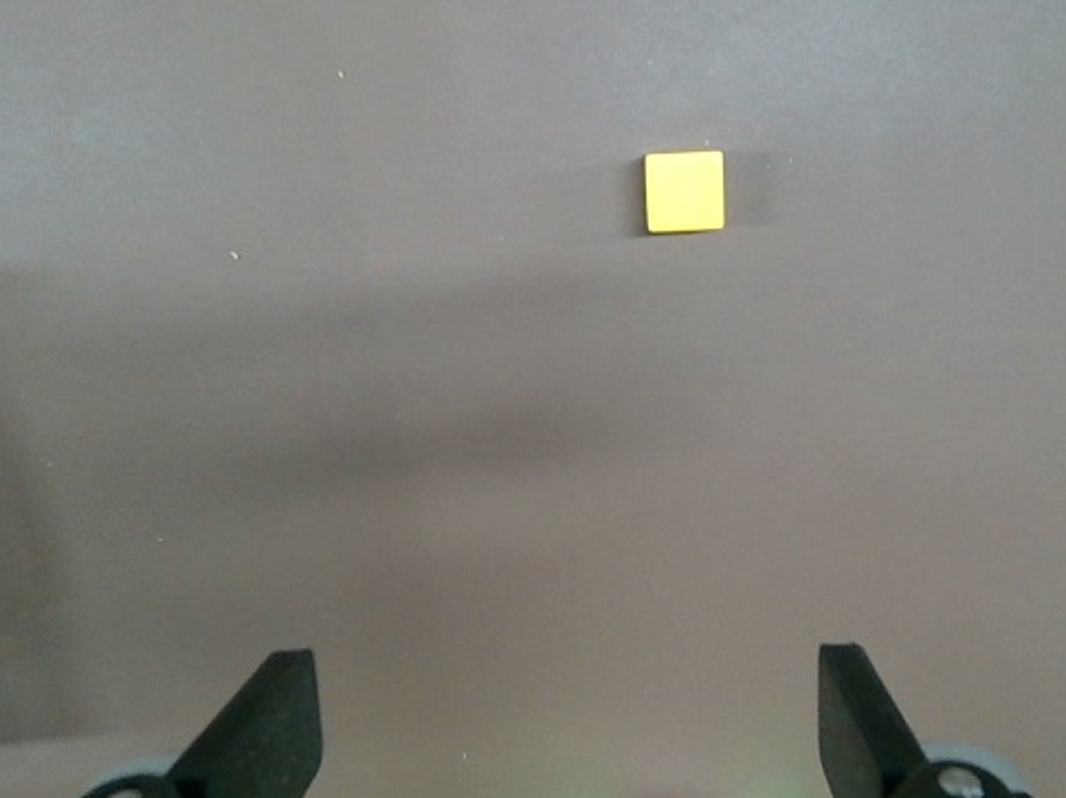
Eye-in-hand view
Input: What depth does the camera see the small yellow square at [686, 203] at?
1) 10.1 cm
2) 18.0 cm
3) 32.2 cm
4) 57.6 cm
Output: 4
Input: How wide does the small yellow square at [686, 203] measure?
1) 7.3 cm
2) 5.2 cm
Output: 2
